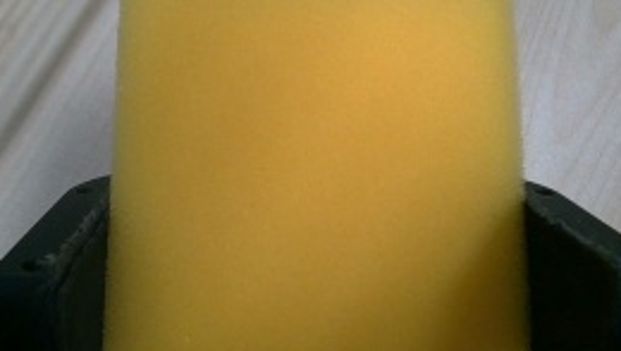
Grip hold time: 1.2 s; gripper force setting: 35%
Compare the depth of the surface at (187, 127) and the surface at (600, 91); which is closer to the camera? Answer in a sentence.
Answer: It looks like the surface at (187, 127) is nearer.
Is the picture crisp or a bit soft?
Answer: A bit soft and grainy
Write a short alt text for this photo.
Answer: A yellow foam block between two dark gripper fingers above a pale wood-grain surface.
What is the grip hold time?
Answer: 1.2 s
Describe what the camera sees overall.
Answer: A yellow, foam-like block fills the middle of the view, running from the top edge to the bottom. Dark gripper fingers sit on its left and right sides. Behind it is a pale surface with a wood-grain look.
